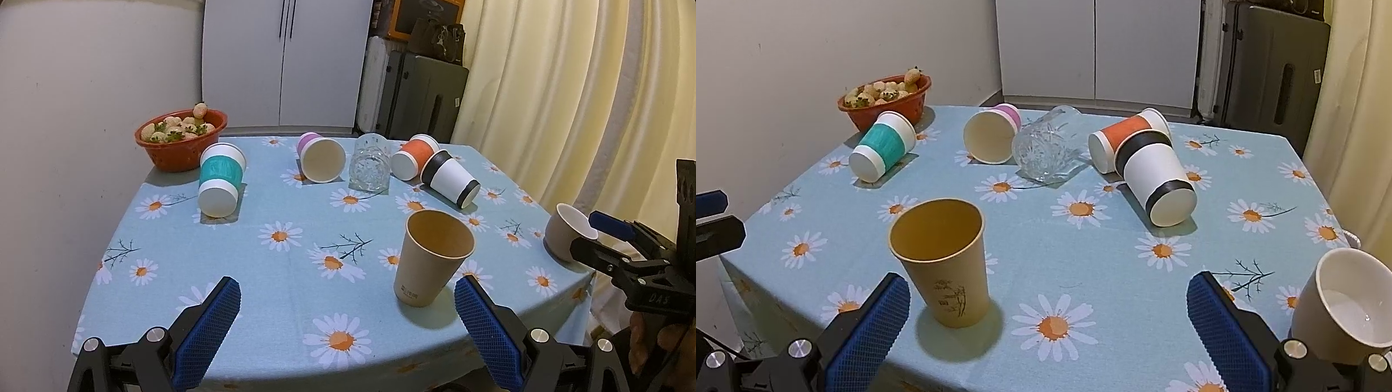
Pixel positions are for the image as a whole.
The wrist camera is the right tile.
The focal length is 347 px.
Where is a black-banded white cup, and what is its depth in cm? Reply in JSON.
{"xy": [1156, 174], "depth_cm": 34.0}
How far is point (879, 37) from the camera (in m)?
0.94
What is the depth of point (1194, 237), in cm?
33.4
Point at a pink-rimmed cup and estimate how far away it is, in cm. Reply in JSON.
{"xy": [991, 139], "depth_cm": 46.5}
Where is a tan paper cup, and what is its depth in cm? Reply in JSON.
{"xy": [946, 260], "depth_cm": 20.7}
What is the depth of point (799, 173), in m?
0.73
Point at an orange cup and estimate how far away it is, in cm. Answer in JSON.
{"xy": [1120, 139], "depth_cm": 41.4}
